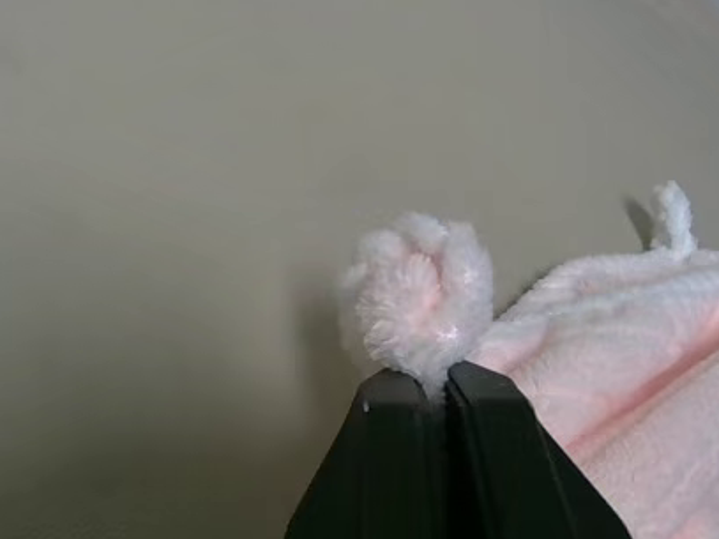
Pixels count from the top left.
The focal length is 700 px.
Measured from the camera, the farther of the surface at (486,449) and the surface at (622,453) is the surface at (622,453).
Measured from the camera, the farther of the surface at (92,497) and the surface at (357,409) is the surface at (92,497).
Measured from the camera, the farther of the surface at (174,419) and the surface at (460,375) is the surface at (174,419).
The distance from the camera to the surface at (179,165) is 7 in.
The straight-line distance between the surface at (486,449) and the surface at (622,453) is 3 in.
